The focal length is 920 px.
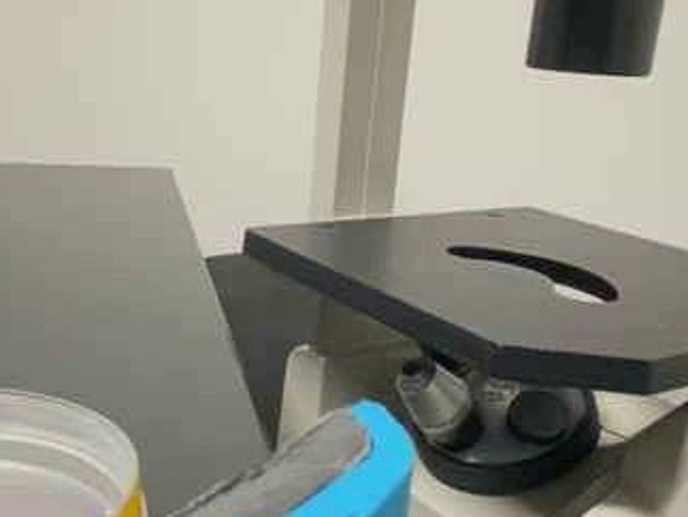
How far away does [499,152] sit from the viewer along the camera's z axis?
0.821 meters

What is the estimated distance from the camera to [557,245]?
41.4cm

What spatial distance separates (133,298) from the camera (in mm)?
371

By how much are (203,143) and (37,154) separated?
168 mm

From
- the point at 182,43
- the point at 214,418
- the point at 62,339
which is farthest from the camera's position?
the point at 182,43

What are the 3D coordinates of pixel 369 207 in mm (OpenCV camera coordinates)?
(13, -26, 473)

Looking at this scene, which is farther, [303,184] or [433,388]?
[303,184]

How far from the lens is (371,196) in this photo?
472mm

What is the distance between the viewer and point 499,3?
81.7 cm

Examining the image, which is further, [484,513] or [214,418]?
[484,513]

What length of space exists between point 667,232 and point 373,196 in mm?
280

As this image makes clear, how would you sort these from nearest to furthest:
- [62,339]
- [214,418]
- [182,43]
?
[214,418] < [62,339] < [182,43]

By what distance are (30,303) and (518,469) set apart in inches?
7.80

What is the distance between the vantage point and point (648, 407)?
0.390m

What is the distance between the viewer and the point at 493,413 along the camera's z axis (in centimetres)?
36.4

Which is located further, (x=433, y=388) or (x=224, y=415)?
(x=433, y=388)

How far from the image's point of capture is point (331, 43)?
45.0cm

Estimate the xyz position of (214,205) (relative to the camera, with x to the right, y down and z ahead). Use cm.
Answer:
(-13.7, -5.6, 98.0)

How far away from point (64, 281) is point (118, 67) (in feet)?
1.944

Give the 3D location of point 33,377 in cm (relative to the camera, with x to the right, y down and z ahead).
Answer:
(-9.8, 3.7, 28.7)

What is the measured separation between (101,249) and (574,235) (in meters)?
0.222

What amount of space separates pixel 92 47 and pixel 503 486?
0.716 metres

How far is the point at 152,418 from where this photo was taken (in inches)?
10.41
